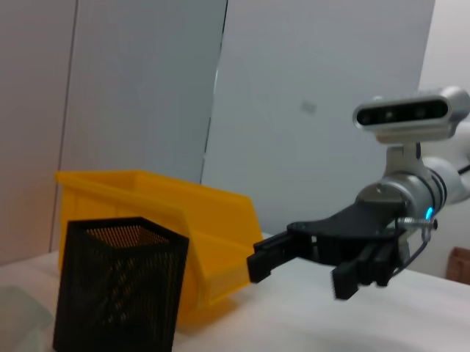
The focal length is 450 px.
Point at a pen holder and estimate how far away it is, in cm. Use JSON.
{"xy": [117, 282], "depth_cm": 31.9}
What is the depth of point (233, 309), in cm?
50.0
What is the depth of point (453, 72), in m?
2.21
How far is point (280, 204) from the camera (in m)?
0.93
